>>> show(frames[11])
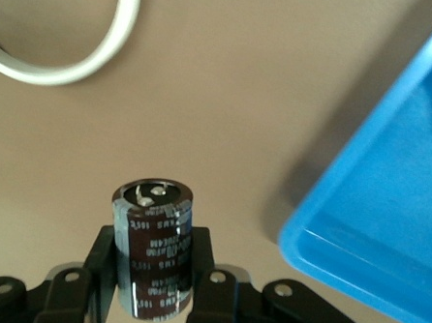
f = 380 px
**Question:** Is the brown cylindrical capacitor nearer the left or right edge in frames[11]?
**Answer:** left

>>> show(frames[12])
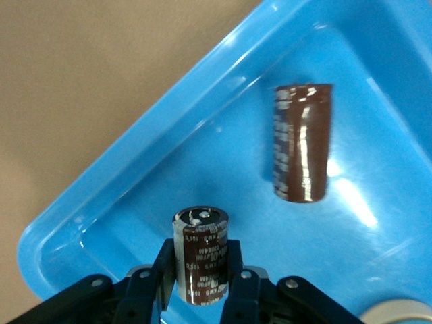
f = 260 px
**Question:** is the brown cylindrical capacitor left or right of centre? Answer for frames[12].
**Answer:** right

